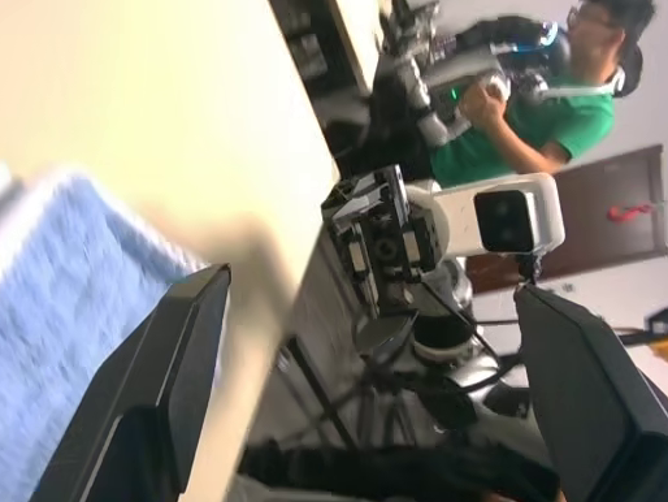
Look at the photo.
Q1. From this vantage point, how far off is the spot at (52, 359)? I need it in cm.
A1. 21.0

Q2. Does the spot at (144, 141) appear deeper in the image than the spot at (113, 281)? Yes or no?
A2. yes

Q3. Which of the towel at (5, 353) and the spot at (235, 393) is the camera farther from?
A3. spot at (235, 393)

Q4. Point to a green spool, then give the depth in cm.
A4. not in this picture

